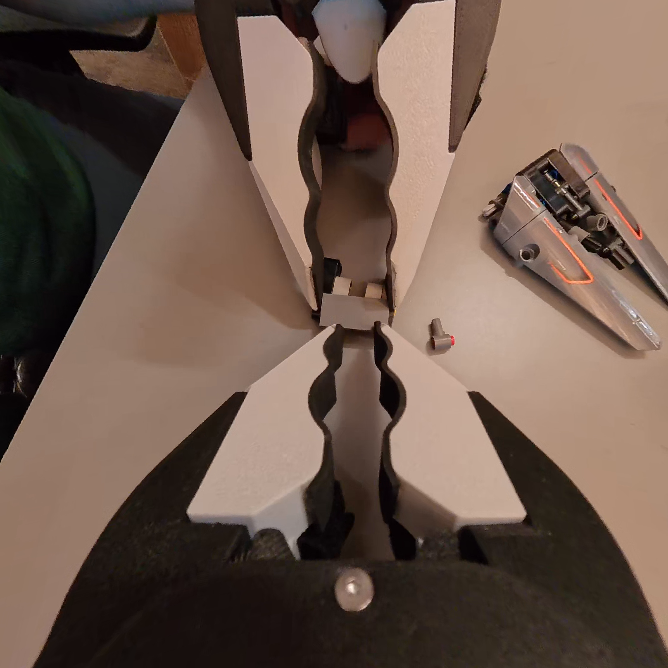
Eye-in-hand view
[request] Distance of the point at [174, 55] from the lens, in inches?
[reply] 23.8 inches
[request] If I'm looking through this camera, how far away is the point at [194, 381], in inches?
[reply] 6.5 inches
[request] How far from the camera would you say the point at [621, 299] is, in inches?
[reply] 6.0 inches
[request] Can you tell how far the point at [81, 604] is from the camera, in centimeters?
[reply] 5.1 centimeters
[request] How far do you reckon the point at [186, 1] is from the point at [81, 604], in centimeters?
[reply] 30.0 centimeters
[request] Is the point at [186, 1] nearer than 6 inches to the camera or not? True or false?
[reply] False
